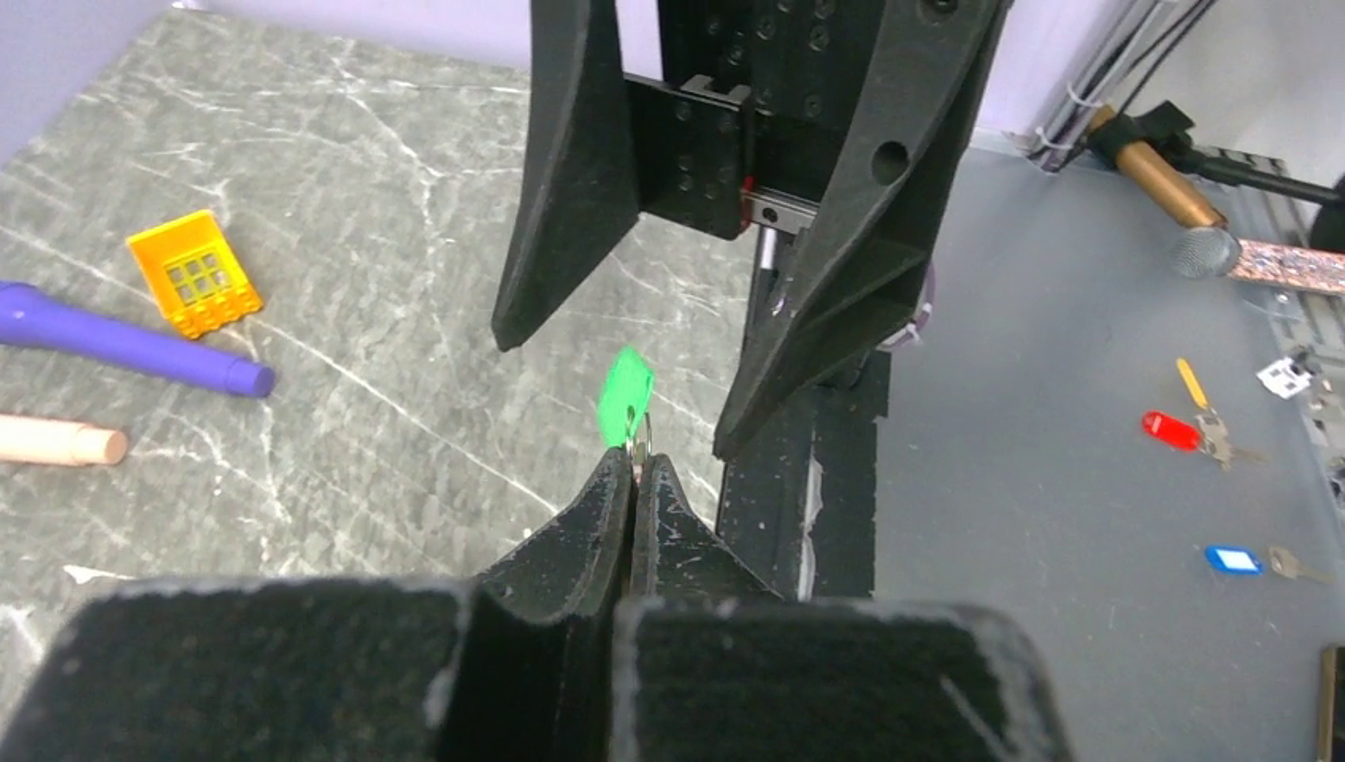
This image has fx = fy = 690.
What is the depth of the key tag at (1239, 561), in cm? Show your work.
Real size: about 4.4 cm
Edges: (1205, 558), (1260, 563)
Apparent size = sqrt((1260 - 1205)^2 + (563 - 558)^2) = 55 px
Depth = focal length * real size / apparent size = 690 * 4.4 / 55 = 55.2 cm
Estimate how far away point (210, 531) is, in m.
0.477
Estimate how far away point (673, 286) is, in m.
0.621
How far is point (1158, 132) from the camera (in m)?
0.717
